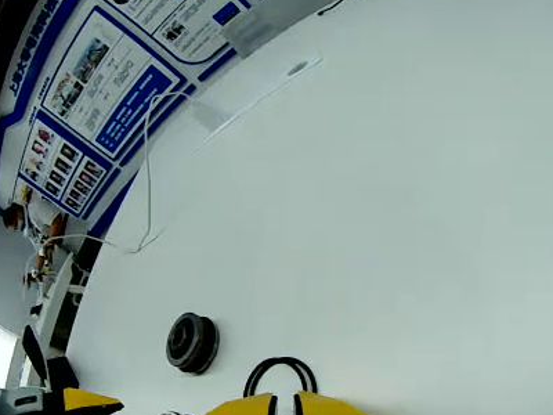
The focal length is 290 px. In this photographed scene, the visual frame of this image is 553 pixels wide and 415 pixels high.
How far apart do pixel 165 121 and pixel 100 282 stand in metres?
2.135

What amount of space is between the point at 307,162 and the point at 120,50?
7.902 feet

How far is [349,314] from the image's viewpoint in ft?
0.448

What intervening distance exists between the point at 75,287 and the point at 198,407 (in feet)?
7.103

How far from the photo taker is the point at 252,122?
422 mm

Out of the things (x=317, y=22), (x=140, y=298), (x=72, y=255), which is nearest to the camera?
(x=140, y=298)

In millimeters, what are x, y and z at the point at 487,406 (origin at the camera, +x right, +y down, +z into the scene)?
(79, 69, 68)

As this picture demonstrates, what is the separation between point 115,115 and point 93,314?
2.376 m

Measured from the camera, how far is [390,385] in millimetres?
100

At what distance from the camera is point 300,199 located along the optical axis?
0.224 m

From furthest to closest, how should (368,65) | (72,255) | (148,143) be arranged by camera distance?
(148,143) > (72,255) > (368,65)

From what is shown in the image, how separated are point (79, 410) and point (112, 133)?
2814 millimetres

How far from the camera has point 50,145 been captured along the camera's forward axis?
2.443m

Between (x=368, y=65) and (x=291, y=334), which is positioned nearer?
(x=291, y=334)

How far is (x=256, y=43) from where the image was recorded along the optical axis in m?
0.960

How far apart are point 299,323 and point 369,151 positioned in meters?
0.130

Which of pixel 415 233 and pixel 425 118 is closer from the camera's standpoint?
pixel 415 233

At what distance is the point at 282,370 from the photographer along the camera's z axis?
0.140 meters

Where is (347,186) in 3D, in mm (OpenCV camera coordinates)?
(48, -15, 197)

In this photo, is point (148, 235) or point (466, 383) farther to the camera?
point (148, 235)

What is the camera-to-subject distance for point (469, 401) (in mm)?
74

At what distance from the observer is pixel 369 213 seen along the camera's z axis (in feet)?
0.554

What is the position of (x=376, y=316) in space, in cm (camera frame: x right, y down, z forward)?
(4.8, 5.0, 12.6)
